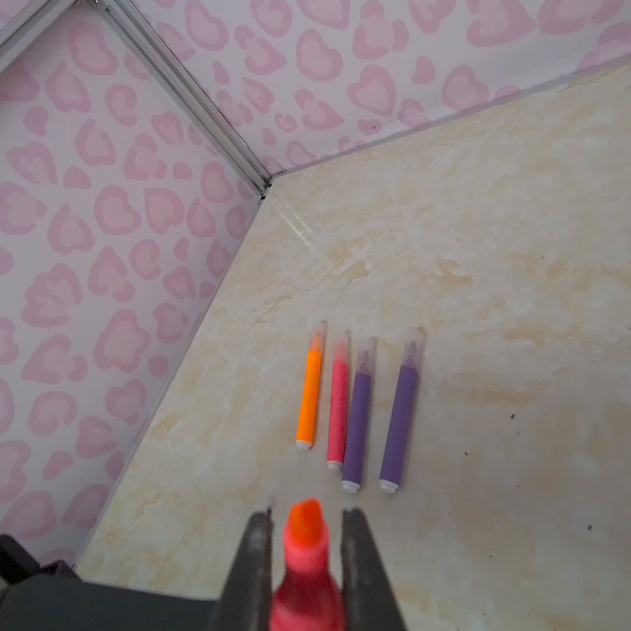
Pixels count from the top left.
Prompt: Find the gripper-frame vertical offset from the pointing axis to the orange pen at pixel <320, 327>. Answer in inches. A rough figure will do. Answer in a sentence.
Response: The up/down move of the end effector in its own frame that lines it up with the orange pen at pixel <320, 327> is 7 inches down.

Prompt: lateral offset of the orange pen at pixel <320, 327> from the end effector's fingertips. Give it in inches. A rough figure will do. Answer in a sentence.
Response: The lateral offset of the orange pen at pixel <320, 327> from the gripper fingertips is 1 inch right.

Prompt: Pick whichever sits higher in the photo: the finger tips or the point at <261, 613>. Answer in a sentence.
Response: In the photo, the finger tips appear higher than the point at <261, 613>.

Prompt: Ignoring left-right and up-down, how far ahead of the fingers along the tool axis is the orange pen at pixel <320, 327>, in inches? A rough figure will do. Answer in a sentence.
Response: Along where the gripper points, the separation between its tips and the orange pen at pixel <320, 327> is 14 inches.

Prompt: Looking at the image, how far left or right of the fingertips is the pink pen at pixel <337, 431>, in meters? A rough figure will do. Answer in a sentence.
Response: Lining my fingers up with the pink pen at pixel <337, 431> takes a sideways move of 0.04 meters right.

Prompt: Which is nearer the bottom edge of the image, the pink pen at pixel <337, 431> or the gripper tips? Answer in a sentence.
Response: The gripper tips are closer to the bottom edge than the pink pen at pixel <337, 431>.

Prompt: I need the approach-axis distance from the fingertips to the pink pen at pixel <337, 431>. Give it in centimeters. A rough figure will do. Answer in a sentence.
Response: The gripper's remaining advance to be level with the pink pen at pixel <337, 431> is 24 centimeters.

